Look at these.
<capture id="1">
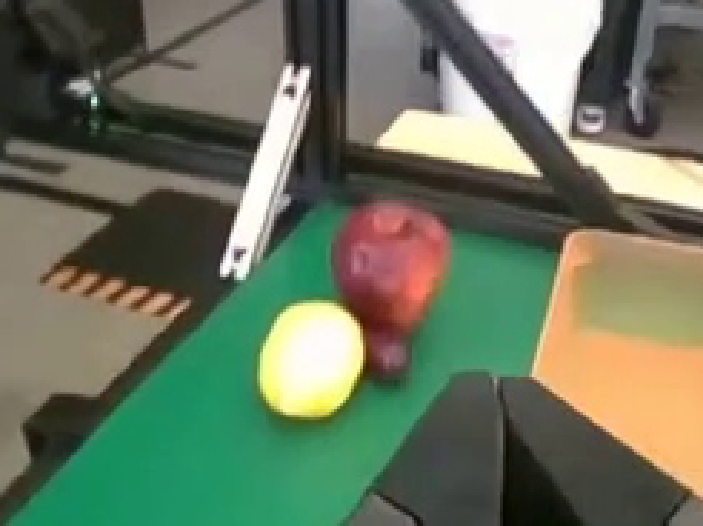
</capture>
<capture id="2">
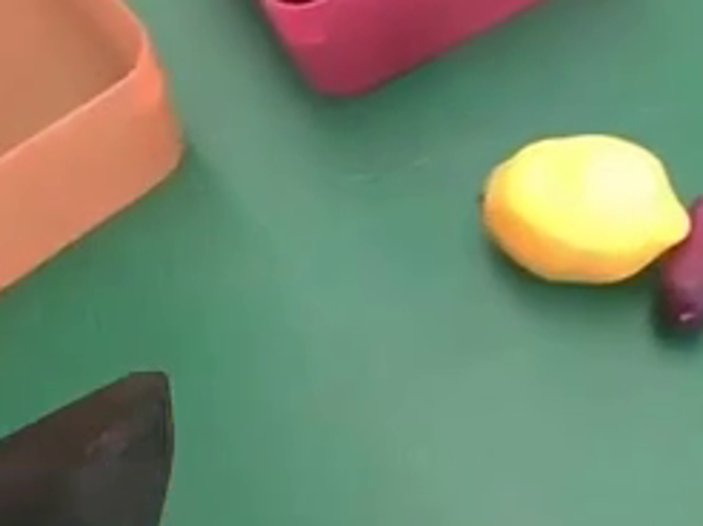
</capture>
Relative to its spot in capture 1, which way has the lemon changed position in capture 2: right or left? right
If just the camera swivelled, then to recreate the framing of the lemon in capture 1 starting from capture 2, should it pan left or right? right
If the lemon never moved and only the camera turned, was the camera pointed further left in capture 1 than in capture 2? no
